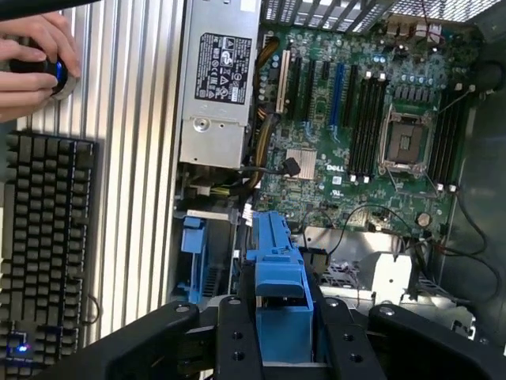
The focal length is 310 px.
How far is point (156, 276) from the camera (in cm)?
50.5
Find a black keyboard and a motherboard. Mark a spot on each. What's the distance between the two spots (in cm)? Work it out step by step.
Black keyboard: at (48, 185), depth ≈ 45.5 cm
Motherboard: at (371, 106), depth ≈ 46.2 cm
Difference in the image plane ≈ 49.4 cm
Depth difference = 46.2 - 45.5 = 0.7 cm
Distance = sqrt(difference in the image plane^2 + depth difference^2) = sqrt(49.4^2 + 0.7^2) = 49.4 cm
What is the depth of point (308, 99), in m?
0.451
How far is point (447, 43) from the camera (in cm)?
45.5
